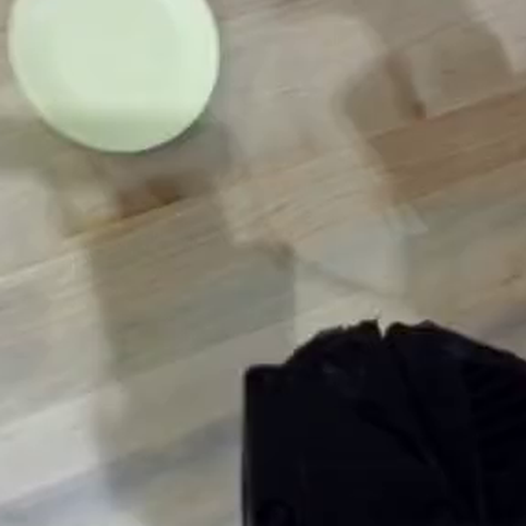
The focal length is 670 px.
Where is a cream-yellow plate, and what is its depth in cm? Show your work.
Pixel: (113, 32)
Opposite edges: (10, 50), (218, 50)
Size in the image = 218 - 10 = 208 px
True size ≈ 11.5 cm
Depth = focal length × true size / size in the image = 670 × 11.5 / 208 = 37.0 cm
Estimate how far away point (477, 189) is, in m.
0.444
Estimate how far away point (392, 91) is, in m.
0.422
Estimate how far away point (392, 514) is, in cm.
12.7
